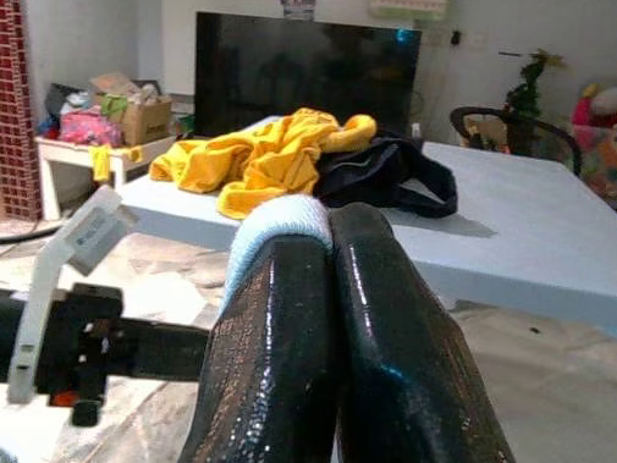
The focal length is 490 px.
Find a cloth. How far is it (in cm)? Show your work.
Pixel: (263, 164)
Edges: (179, 188), (373, 136)
Size in pixels = √((373 - 179)² + (188 - 136)²) = 201 px
True size ≈ 32.9 cm
Distance = focal length × true size / size in pixels = 490 × 32.9 / 201 = 80.2 cm
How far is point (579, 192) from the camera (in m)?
0.985
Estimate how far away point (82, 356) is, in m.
0.267
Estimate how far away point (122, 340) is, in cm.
27.8
